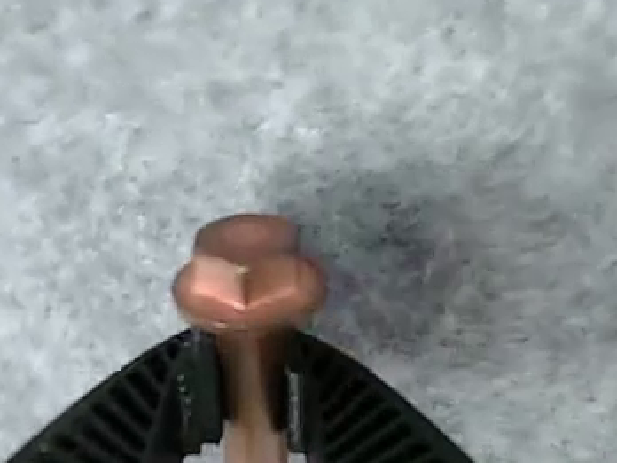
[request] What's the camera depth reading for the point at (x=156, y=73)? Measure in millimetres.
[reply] 119
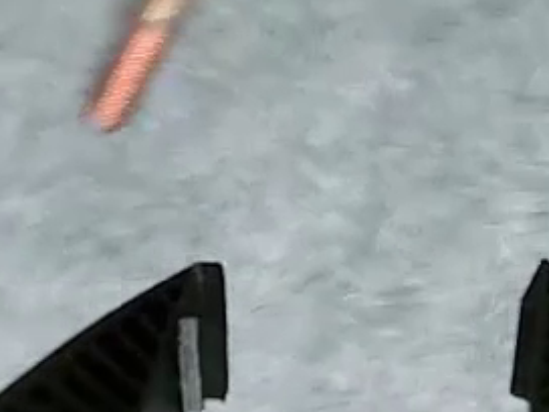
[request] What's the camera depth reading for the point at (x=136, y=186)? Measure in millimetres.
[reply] 234
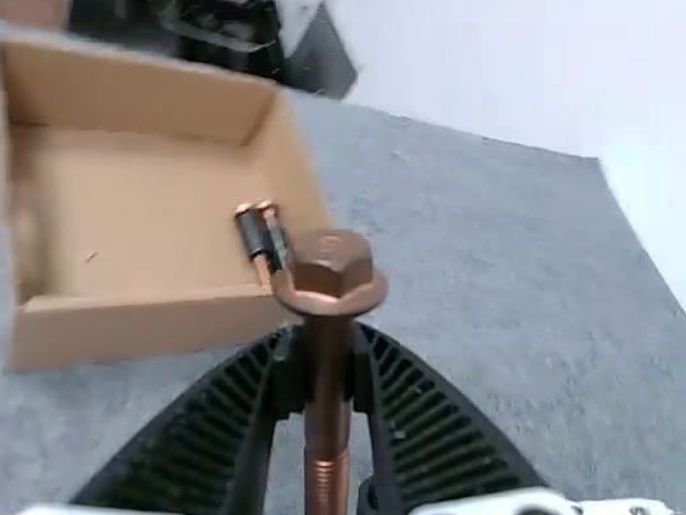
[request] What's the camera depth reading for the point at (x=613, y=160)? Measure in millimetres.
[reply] 768
